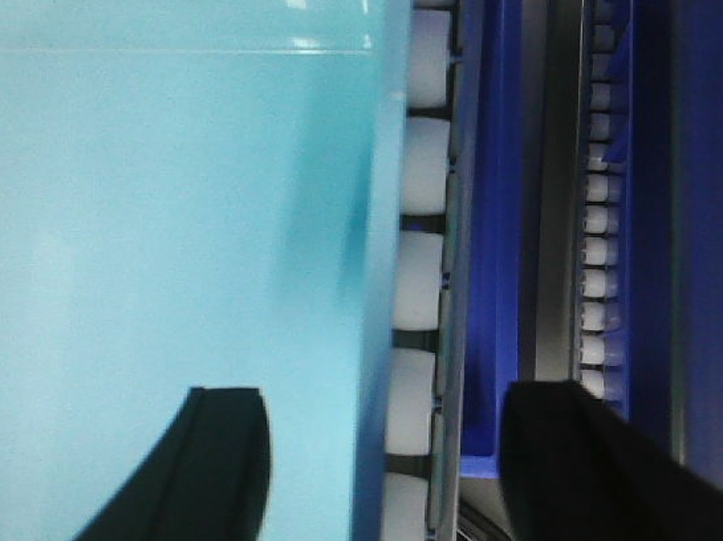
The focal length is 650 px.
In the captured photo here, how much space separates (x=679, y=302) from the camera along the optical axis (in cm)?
18.7

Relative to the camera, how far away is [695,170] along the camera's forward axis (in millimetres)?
196

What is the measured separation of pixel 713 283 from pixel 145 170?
0.177m

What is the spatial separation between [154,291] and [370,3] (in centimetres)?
11.6

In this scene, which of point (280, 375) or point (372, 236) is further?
point (280, 375)

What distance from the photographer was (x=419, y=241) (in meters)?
0.199

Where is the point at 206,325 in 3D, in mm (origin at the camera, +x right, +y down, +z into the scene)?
(-50, 18, 214)

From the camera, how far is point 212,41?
21.7cm

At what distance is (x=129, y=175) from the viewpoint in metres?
0.215

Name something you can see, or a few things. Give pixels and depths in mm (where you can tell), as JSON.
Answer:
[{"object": "dark blue bin", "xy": [492, 218]}, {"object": "light blue bin", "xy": [153, 192], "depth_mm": 214}]

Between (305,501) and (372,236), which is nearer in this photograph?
(372,236)

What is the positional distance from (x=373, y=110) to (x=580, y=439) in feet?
0.504

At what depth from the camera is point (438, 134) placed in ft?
0.658

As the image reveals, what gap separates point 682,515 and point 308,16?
0.183 metres

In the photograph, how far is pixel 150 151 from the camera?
0.215m

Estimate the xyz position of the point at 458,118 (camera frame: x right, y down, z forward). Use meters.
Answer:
(0.030, -0.047, 0.202)

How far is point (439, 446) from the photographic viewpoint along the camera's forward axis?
19.6 centimetres

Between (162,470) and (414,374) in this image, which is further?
(414,374)
